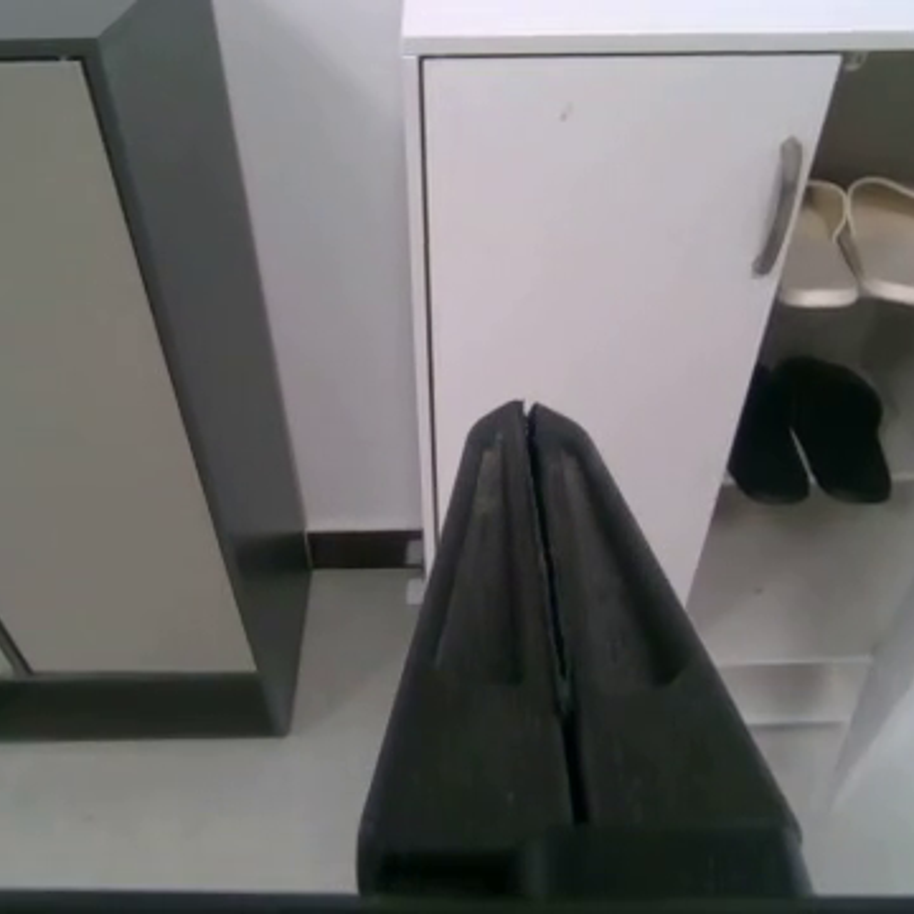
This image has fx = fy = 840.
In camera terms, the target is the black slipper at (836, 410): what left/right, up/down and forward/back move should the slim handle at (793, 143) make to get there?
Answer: 17.0 cm right, then 13.8 cm down, then 31.5 cm forward
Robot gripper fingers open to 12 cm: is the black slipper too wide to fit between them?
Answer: nope
